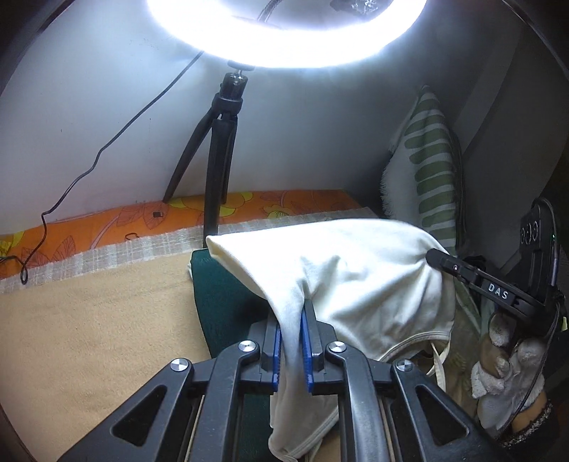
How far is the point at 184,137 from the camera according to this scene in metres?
0.227

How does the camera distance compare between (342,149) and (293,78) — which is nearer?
(293,78)

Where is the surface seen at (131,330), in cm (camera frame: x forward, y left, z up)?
(14.9, 14.0, -7.6)

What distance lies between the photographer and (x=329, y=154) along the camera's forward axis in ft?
1.423

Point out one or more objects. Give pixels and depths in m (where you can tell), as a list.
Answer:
- green-striped pillow (429, 156): 0.443 m
- small black tripod (216, 156): 0.203 m
- tan blanket (89, 338)
- orange flowered sheet (107, 224): 0.212 m
- dark green cloth (220, 295): 0.160 m

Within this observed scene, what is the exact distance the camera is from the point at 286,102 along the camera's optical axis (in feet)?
0.923

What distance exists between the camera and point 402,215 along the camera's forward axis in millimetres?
512

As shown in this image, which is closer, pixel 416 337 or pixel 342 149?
pixel 416 337

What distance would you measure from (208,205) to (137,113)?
0.145 m

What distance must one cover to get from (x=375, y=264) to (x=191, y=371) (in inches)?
6.43

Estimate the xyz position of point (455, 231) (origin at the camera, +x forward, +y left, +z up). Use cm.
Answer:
(43.5, -42.8, 3.8)

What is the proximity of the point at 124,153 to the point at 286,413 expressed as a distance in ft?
0.994

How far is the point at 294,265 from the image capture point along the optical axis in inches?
4.99

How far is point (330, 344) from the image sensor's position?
7.8 cm

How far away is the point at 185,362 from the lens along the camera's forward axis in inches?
2.56

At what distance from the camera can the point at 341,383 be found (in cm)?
6.3

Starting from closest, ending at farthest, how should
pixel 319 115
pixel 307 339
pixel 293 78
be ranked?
pixel 307 339 → pixel 293 78 → pixel 319 115

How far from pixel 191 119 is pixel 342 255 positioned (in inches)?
9.10
